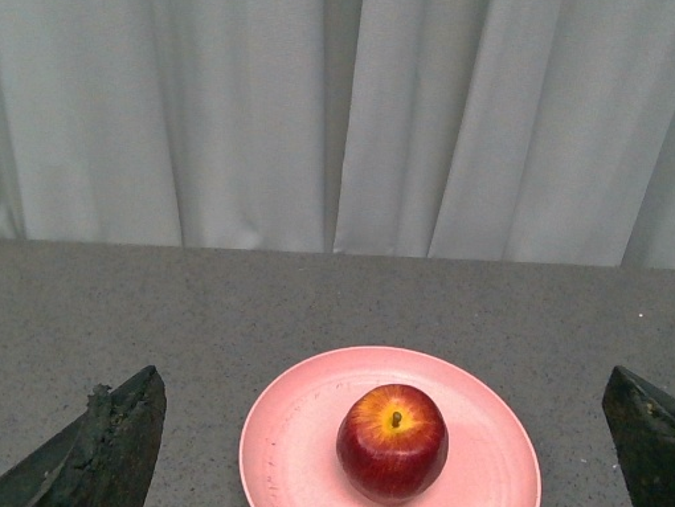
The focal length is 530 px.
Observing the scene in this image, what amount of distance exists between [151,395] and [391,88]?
1.793ft

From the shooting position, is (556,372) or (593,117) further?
(593,117)

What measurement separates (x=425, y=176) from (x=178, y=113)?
1.000 ft

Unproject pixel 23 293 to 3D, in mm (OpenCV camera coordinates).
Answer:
(-356, 45, 587)

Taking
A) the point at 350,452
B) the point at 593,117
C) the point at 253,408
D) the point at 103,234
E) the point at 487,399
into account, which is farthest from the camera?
the point at 103,234

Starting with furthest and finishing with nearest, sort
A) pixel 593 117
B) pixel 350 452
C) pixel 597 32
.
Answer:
pixel 593 117 > pixel 597 32 > pixel 350 452

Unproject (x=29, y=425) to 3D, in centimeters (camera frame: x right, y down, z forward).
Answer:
(-25.8, 14.4, 42.7)

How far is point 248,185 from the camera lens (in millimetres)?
665

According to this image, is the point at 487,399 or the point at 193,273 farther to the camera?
the point at 193,273

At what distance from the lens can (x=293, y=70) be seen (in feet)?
1.922

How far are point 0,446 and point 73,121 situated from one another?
373 mm

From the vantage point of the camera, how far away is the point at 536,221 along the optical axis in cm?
68.8

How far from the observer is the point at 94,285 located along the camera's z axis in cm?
60.8

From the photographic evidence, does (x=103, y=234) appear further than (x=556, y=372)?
Yes

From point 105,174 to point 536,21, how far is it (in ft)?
1.693

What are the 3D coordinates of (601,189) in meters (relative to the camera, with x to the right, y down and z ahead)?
(0.327, -0.078, 0.661)

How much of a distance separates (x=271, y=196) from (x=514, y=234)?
0.319 metres

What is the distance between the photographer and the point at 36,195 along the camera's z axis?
2.181 ft

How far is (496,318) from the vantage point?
60.3 centimetres

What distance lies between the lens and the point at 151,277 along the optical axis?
2.062 ft

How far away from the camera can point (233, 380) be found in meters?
0.488

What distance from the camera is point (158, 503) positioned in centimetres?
37.1

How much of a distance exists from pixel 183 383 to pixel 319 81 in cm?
35.4
